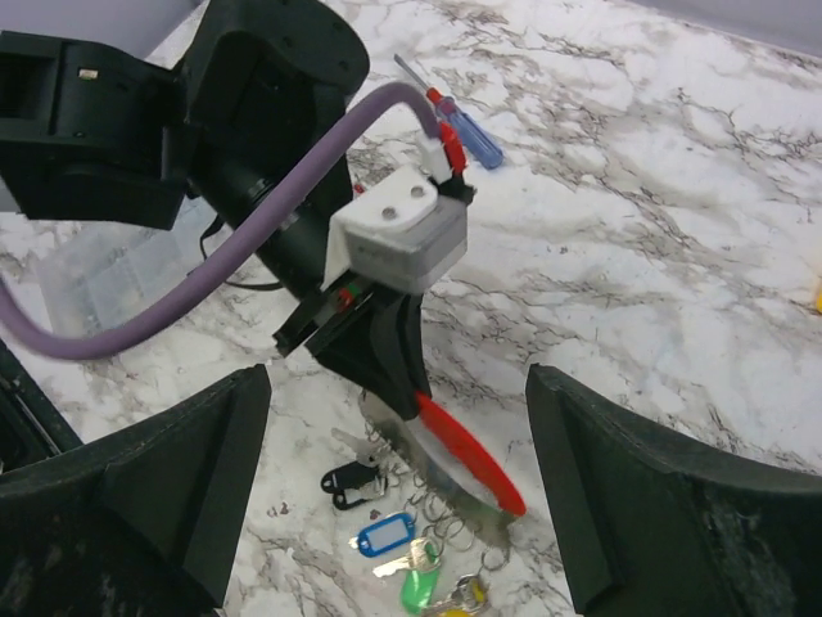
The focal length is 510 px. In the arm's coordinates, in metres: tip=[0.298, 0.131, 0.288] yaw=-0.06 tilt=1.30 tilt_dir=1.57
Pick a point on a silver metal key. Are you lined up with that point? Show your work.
Silver metal key: pixel (424, 558)
Going straight down, the gripper lands at: (473, 465)
Offset right in the picture ~ -0.050 m
Offset up in the picture ~ -0.058 m
Picture right, in the arm's axes = (cos(yaw), sin(yaw)) = (cos(-0.06), sin(-0.06)) = (0.998, -0.060)
Picture up, in the arm's axes = (-sin(yaw), cos(yaw)) = (0.060, 0.998)
Move = offset right * picture right + offset up * picture up = -0.050 * (0.998, -0.060) + (-0.058) * (0.060, 0.998) = (-0.053, -0.055) m
Target = tip + move = (0.298, 0.131) + (-0.053, -0.055) = (0.245, 0.076) m
Distance to move = sqrt((-0.053)**2 + (-0.055)**2) = 0.076 m
Lined up (within 0.02 m)? 0.076 >= 0.02, so no
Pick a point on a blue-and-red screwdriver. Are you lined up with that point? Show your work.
Blue-and-red screwdriver: pixel (472, 135)
Going straight down, the gripper lands at: (473, 465)
Offset right in the picture ~ 0.011 m
Offset up in the picture ~ 0.322 m
Picture right, in the arm's axes = (cos(yaw), sin(yaw)) = (cos(-0.06), sin(-0.06)) = (0.998, -0.060)
Picture up, in the arm's axes = (-sin(yaw), cos(yaw)) = (0.060, 0.998)
Move = offset right * picture right + offset up * picture up = 0.011 * (0.998, -0.060) + 0.322 * (0.060, 0.998) = (0.030, 0.321) m
Target = tip + move = (0.298, 0.131) + (0.030, 0.321) = (0.328, 0.452) m
Distance to move = sqrt(0.030**2 + 0.321**2) = 0.322 m
Lined up (within 0.02 m)? 0.322 >= 0.02, so no
